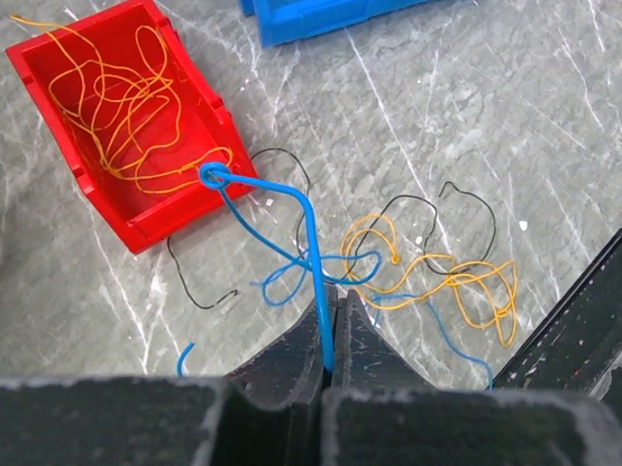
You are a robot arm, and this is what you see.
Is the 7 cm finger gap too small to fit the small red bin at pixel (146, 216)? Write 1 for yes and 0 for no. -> 1
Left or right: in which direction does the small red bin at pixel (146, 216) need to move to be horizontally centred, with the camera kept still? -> Right
